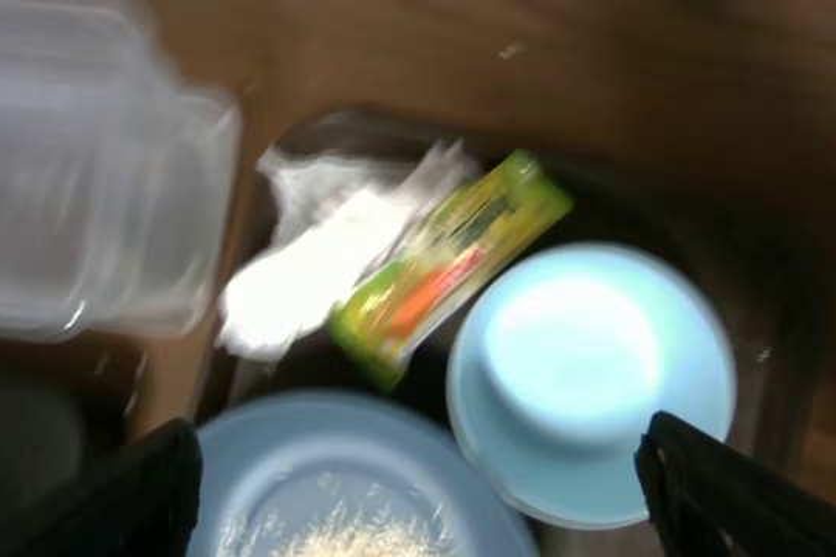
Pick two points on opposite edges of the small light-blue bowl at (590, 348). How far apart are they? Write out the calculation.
True size ≈ 12.5 cm
Edges: (490, 482), (687, 281)
Size in the image = sqrt((687 - 490)^2 + (482 - 281)^2) = 281 px
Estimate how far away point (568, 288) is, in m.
0.239
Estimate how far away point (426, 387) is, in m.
0.274
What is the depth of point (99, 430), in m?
0.255
